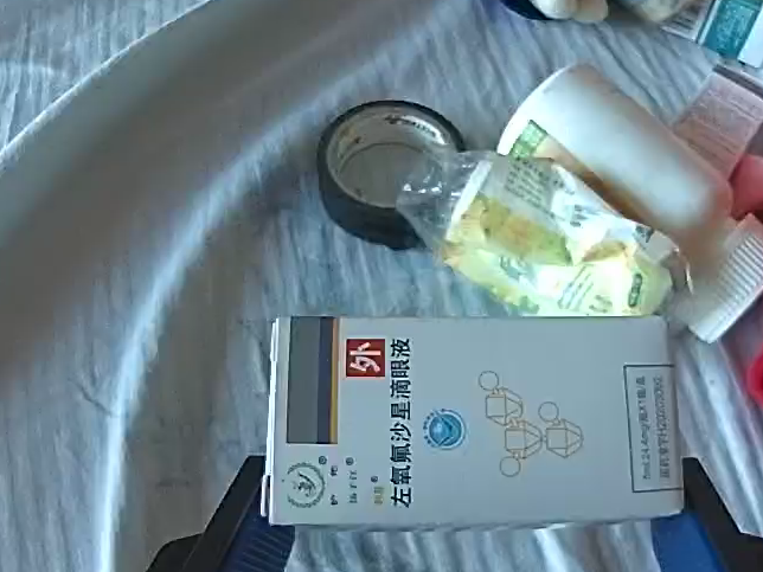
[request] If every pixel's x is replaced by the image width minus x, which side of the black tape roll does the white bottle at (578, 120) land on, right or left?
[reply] left
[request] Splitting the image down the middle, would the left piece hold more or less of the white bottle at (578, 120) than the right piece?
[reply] less
